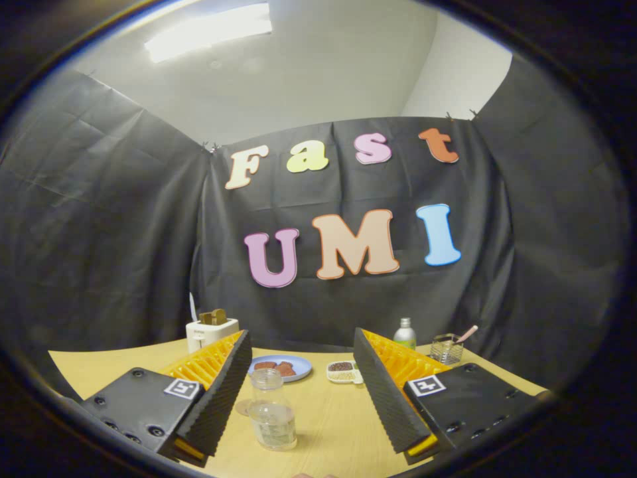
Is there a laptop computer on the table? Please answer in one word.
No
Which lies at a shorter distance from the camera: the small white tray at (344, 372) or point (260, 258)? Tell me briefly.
That's the small white tray at (344, 372).
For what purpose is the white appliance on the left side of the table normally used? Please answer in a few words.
Toasting slices of bread
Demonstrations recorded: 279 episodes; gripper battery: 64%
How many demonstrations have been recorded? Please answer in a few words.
279 episodes
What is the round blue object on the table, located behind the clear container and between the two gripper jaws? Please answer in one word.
Plate
